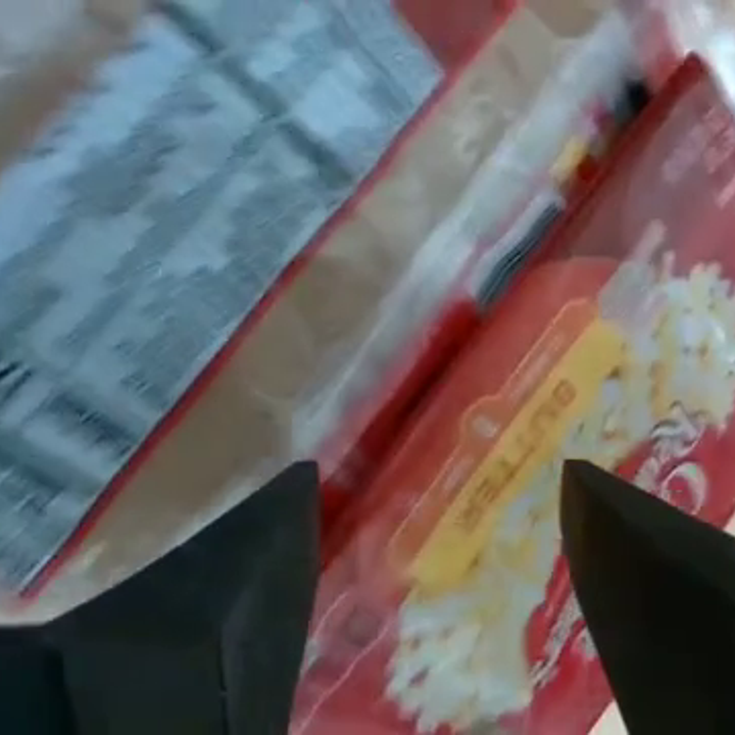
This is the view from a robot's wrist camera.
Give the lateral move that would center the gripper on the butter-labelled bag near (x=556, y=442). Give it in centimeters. right by 2.5
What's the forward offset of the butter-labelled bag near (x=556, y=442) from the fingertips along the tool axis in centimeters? 2.7
